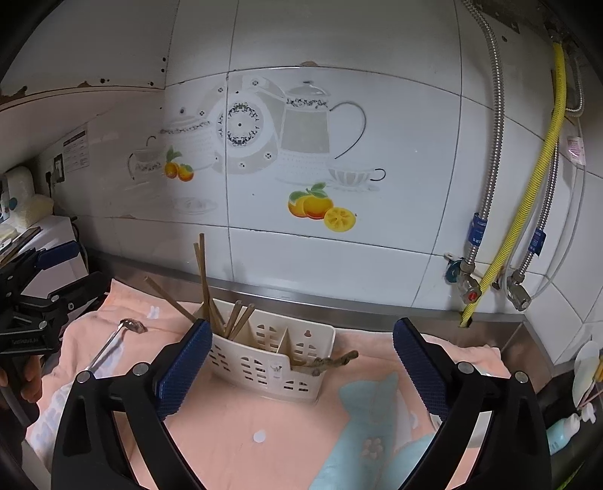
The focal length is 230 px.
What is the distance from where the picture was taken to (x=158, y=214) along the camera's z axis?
379mm

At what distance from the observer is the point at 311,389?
0.977 ft

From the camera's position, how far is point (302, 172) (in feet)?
0.997

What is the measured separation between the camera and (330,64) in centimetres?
22.3

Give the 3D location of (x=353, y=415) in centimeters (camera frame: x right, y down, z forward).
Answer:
(8.5, 25.8, 30.5)

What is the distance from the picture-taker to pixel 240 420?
0.941 ft

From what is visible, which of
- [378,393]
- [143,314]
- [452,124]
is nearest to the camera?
[452,124]

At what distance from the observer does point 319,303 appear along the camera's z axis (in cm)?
38.6

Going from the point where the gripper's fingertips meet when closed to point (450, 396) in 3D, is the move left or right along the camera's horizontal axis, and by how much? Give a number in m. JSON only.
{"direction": "right", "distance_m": 0.052}

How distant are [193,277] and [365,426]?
0.408 meters

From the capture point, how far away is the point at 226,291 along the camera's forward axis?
0.399 m

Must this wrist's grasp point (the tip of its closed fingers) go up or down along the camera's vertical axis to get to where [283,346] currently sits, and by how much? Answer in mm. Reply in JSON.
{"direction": "down", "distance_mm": 96}

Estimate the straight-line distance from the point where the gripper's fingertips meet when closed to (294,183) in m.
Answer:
0.231

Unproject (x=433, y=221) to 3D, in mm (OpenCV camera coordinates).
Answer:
(197, -51, 300)

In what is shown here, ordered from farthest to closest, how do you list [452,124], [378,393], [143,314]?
[143,314], [378,393], [452,124]

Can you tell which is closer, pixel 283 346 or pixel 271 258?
pixel 283 346

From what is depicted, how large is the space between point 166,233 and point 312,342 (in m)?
0.336

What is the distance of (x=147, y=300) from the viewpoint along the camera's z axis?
45.5cm

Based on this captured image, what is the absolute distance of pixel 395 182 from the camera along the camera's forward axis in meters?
0.287

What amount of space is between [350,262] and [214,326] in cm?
23.3

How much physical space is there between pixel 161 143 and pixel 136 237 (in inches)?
8.78

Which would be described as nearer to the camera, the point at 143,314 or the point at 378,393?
the point at 378,393

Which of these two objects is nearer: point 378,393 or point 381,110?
point 381,110

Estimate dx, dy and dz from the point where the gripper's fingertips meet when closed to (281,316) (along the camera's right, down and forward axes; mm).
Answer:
(-28, 47, 184)

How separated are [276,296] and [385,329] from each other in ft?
0.666

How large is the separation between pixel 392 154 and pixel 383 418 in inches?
15.85

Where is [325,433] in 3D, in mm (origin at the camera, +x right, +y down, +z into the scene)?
(37, 271, 278)
